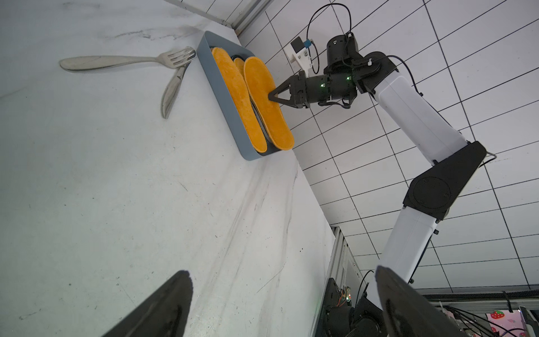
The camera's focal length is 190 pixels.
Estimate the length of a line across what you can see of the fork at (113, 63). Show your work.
True size ~ 21.2 cm
Endpoints: (62, 68), (195, 56)
Size in pixels = sqrt((195 - 62)**2 + (68 - 56)**2) = 134 px
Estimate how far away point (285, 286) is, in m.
0.39
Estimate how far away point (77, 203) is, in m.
0.19
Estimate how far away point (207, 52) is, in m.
0.39
